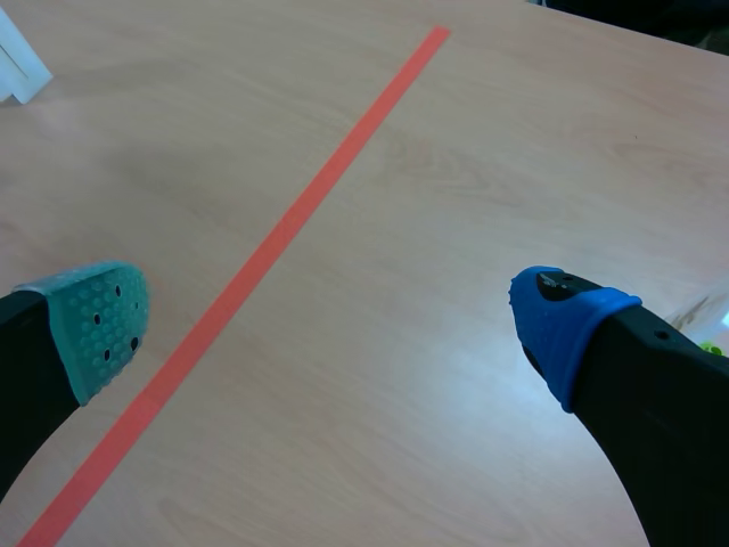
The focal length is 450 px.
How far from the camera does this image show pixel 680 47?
1.581ft

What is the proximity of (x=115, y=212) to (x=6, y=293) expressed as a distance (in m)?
0.11

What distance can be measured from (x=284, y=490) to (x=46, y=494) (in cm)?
15.7

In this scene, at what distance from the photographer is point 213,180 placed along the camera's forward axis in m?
0.41

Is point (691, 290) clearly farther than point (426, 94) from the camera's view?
No

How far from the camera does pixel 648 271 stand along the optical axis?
0.35m

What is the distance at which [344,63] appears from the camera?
0.49 metres

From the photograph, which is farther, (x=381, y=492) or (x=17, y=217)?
(x=17, y=217)

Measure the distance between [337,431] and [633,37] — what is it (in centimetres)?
52.5

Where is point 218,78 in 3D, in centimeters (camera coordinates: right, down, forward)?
(-16.7, -21.1, 48.2)

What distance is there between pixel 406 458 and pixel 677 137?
0.39m

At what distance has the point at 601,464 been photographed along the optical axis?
0.29m

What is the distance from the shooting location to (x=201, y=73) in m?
0.49

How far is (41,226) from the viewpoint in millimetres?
392

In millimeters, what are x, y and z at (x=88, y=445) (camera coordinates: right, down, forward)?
(-195, 120, 303)

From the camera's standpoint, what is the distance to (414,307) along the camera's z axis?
0.34 meters

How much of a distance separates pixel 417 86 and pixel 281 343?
0.997 ft

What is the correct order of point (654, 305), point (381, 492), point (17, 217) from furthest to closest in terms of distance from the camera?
point (17, 217)
point (654, 305)
point (381, 492)

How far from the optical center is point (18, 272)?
0.37m

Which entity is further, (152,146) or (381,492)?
(152,146)

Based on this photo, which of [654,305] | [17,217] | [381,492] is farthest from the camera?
[17,217]

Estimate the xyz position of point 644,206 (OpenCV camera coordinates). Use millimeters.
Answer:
(236, -56, 382)

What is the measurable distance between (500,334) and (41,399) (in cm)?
29.6
